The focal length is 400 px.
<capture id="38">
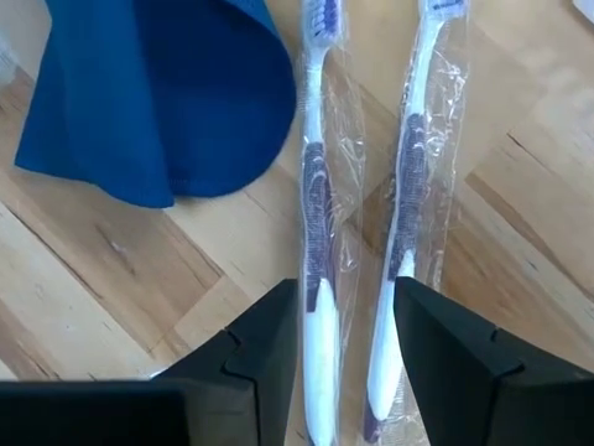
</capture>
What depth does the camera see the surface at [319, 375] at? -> roughly 13.6 cm
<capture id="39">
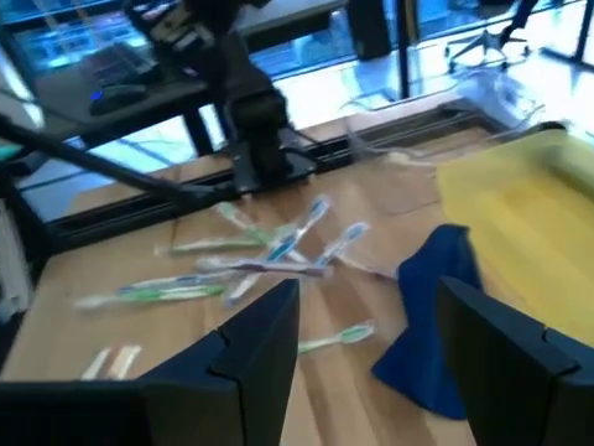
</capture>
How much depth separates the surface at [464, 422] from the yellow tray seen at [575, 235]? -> roughly 11.9 cm
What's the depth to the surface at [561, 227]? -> roughly 44.7 cm
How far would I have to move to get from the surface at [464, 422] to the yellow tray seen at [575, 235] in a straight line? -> roughly 26.5 cm
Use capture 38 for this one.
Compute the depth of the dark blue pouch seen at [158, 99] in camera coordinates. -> roughly 15.1 cm
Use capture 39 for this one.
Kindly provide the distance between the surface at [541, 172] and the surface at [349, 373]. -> roughly 38.7 cm
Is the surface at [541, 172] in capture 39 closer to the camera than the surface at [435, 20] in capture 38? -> no
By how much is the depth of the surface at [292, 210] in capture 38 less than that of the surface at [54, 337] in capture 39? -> 34.3 cm
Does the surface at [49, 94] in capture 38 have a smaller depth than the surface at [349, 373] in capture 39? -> yes
